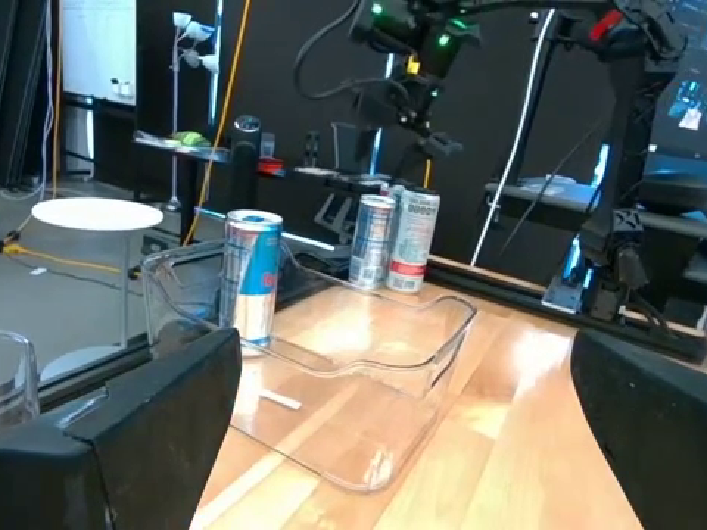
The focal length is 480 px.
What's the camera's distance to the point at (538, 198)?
From the viewpoint of this photo, the point at (538, 198) is 107.1 centimetres away.
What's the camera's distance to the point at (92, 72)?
From the viewpoint of this photo, the point at (92, 72) is 367.8 centimetres away.
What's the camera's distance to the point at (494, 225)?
From the viewpoint of this photo, the point at (494, 225) is 113.0 centimetres away.
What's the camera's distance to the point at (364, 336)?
From the viewpoint of this photo, the point at (364, 336) is 57.8 centimetres away.
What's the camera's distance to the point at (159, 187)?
From the viewpoint of this photo, the point at (159, 187) is 368.1 centimetres away.
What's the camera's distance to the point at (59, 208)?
From the viewpoint of this photo, the point at (59, 208) is 163.1 centimetres away.
